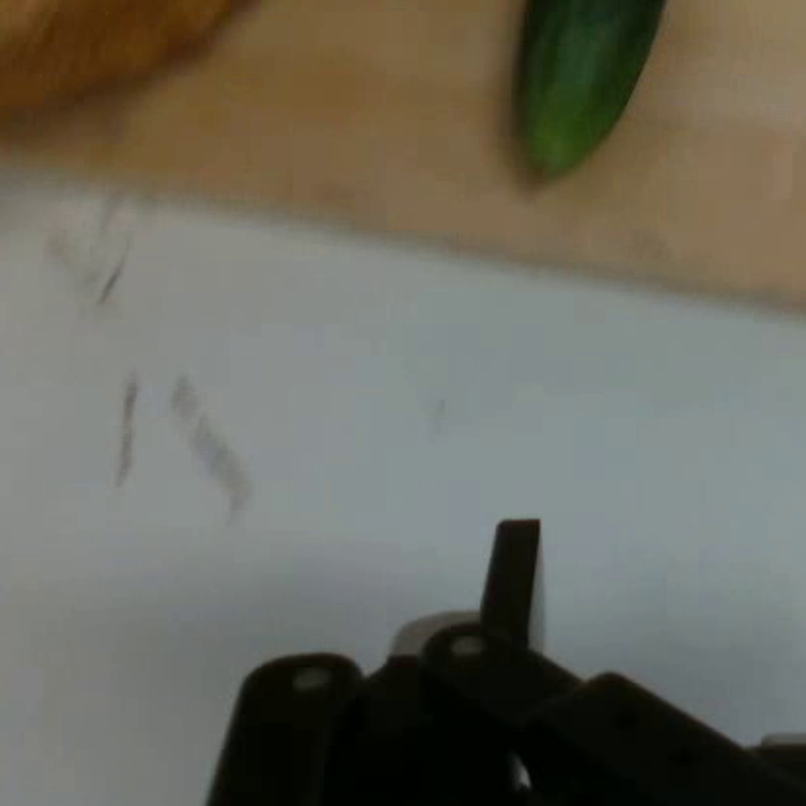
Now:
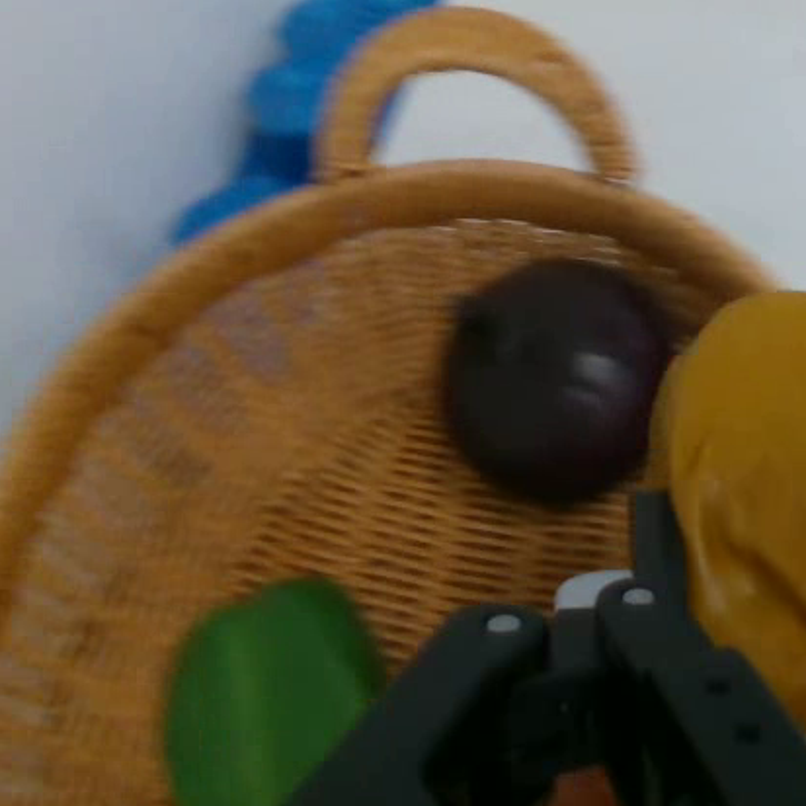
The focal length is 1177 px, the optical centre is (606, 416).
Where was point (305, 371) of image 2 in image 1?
out of view
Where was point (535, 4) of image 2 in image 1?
out of view
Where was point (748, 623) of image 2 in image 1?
out of view
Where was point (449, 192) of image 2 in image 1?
out of view
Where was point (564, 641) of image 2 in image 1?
on the gripper
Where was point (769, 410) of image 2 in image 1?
out of view
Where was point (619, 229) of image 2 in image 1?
out of view
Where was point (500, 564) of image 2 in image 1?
out of view
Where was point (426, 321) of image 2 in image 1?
out of view
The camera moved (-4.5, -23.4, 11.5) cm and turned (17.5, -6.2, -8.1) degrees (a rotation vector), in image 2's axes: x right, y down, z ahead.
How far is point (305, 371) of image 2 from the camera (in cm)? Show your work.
In image 1: out of view, so can't triangulate
Depth by eye ≈ 35.1 cm
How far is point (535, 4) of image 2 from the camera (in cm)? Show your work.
In image 1: out of view, so can't triangulate
Depth by eye ≈ 55.3 cm
